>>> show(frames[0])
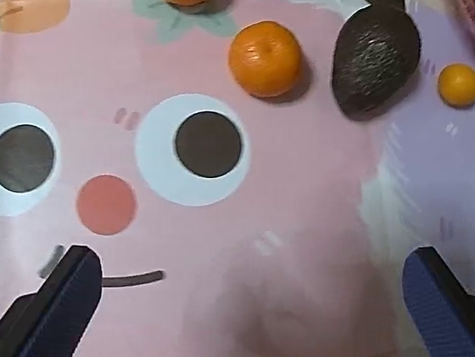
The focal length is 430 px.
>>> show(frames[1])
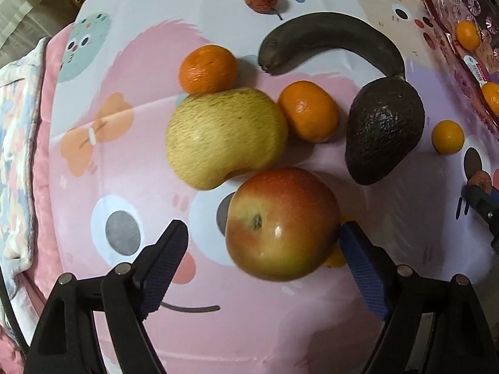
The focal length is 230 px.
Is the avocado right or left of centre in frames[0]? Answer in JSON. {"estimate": "right"}
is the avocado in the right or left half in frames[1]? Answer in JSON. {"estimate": "right"}
